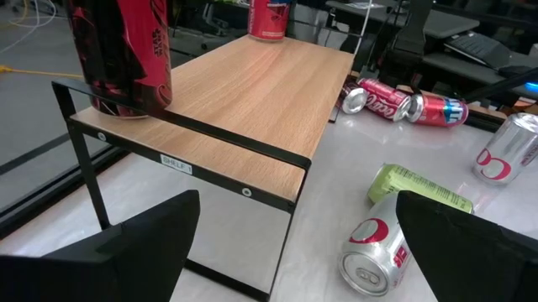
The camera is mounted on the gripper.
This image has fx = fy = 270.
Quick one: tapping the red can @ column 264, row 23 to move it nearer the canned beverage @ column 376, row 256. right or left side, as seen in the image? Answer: Left
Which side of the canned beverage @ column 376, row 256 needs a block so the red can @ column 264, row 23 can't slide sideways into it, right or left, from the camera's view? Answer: Left
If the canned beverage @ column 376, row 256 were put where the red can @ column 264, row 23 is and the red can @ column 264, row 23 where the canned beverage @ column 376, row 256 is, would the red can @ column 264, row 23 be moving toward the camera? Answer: Yes
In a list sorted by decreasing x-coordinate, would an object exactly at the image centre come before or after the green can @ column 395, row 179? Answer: After
